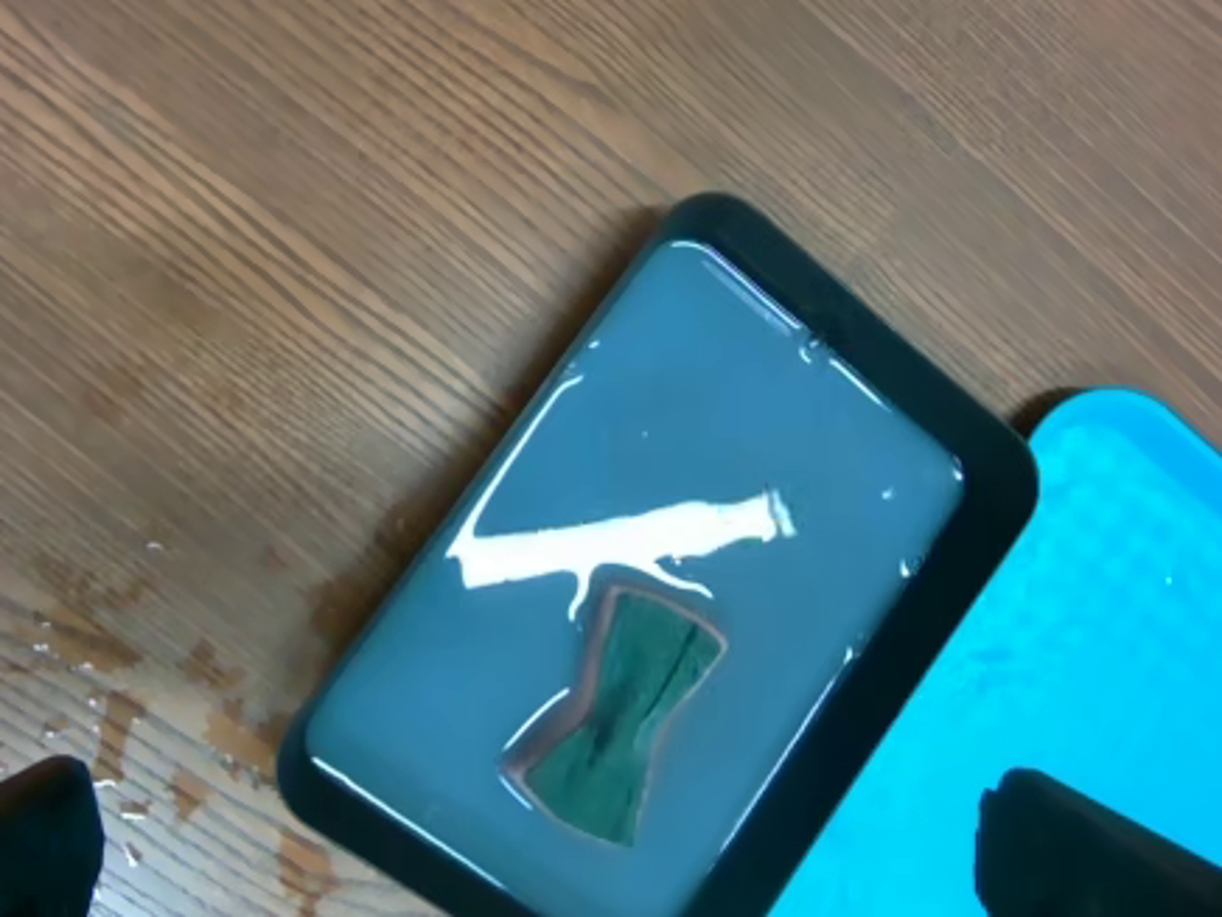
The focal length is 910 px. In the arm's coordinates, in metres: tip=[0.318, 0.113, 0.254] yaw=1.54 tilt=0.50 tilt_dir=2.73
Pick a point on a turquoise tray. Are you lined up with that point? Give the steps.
Turquoise tray: pixel (1175, 666)
Going straight down, the gripper lands at: (405, 578)
Gap right in the image ≈ 0.350 m
Gap up in the image ≈ -0.041 m
Image right, in the arm's axes = (cos(yaw), sin(yaw)) = (cos(1.54), sin(1.54)) = (0.031, 1.000)
Image up, in the arm's axes = (-sin(yaw), cos(yaw)) = (-1.000, 0.031)
Move = gap right × image right + gap up × image up = 0.350 × (0.031, 1.000) + (-0.041) × (-1.000, 0.031) = (0.052, 0.349) m
Goal = tip + move = (0.318, 0.113) + (0.052, 0.349) = (0.370, 0.462) m
Length of the move = √(0.052² + 0.349²) = 0.353 m
Lined up (within 0.02 m)? 0.353 ≥ 0.02, so no
